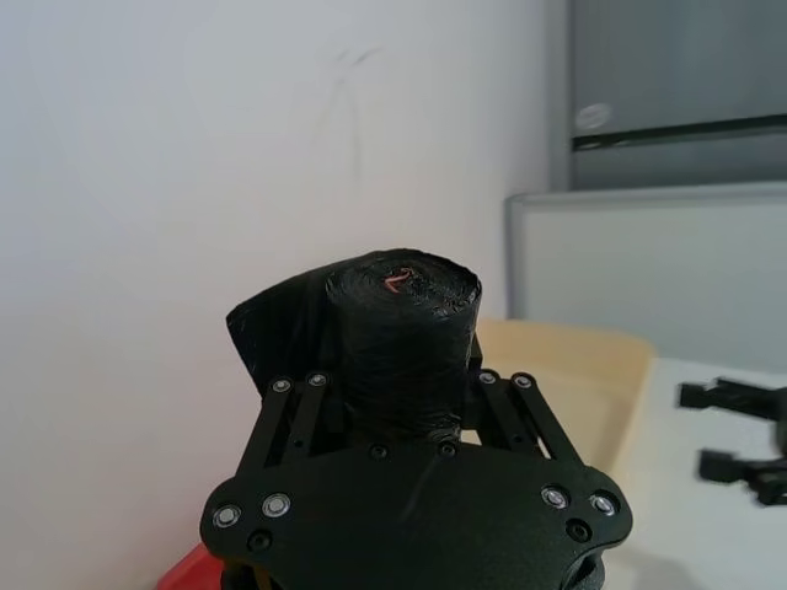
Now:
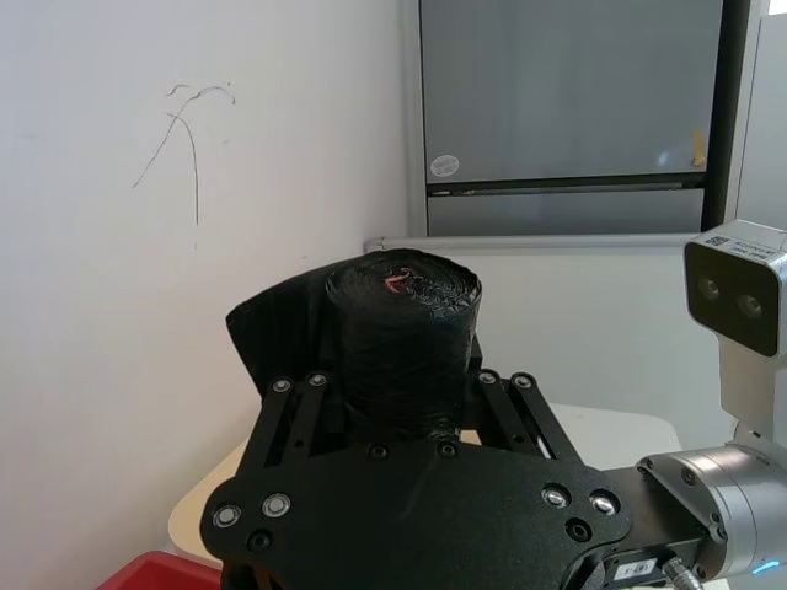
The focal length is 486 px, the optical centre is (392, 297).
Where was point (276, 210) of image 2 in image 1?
[424, 167]
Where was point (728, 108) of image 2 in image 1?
out of view
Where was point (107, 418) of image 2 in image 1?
hidden
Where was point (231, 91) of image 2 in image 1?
[385, 55]
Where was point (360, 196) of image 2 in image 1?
[503, 151]
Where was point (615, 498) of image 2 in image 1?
on the gripper
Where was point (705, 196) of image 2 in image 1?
out of view
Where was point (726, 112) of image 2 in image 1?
out of view
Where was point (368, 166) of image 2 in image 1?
[511, 121]
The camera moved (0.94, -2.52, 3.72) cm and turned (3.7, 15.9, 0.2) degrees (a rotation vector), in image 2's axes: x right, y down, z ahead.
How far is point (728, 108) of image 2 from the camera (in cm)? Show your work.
Same point in image 1: out of view, so can't triangulate
Depth ≈ 100.8 cm
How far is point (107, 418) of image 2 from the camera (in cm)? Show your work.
Same point in image 1: hidden, so can't triangulate
Depth ≈ 42.6 cm
